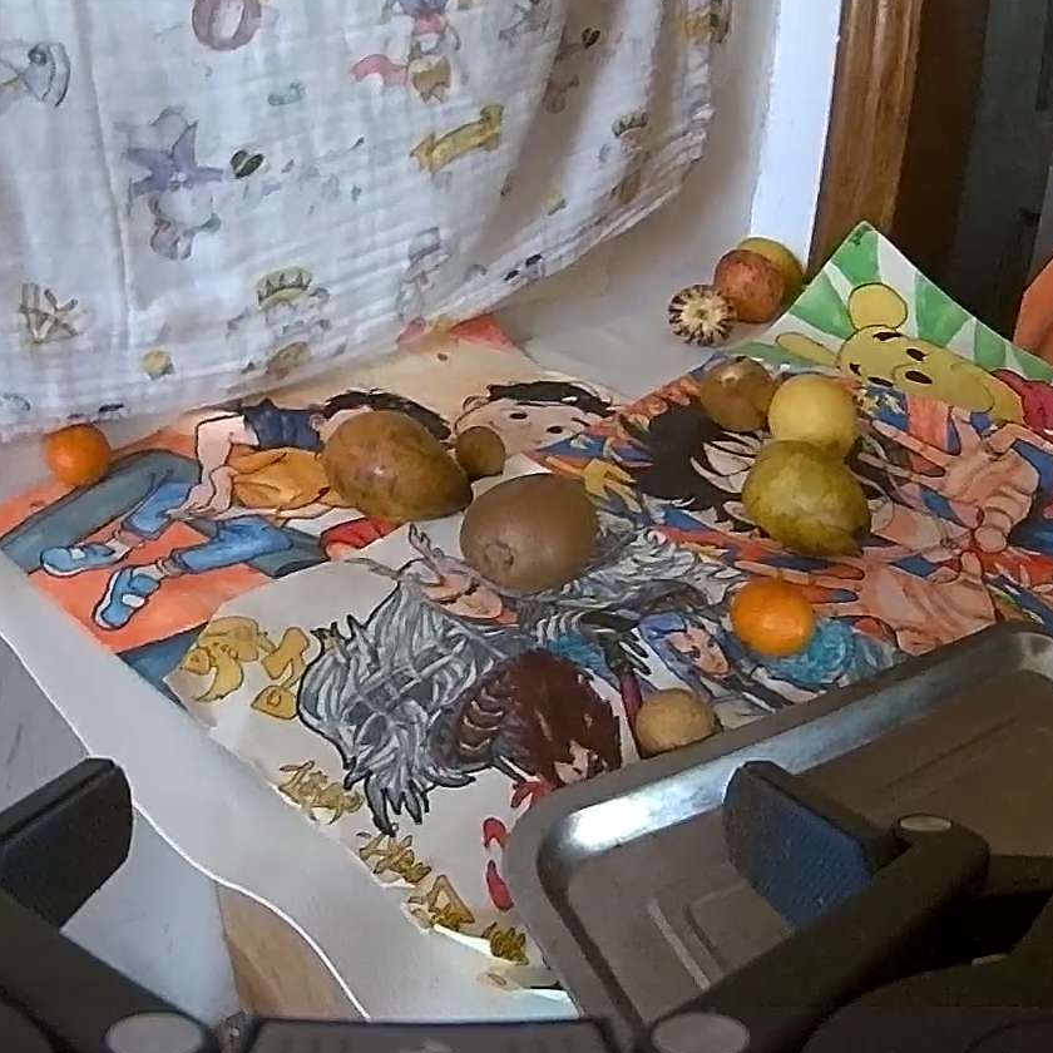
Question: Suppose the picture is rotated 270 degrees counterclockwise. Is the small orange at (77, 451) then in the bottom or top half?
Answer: Top.

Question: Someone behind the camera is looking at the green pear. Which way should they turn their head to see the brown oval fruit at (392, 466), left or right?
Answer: Left.

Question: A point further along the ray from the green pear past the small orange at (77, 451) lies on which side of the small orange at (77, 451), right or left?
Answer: Left.

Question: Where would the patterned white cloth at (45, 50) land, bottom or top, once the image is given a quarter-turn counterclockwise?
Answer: Bottom.

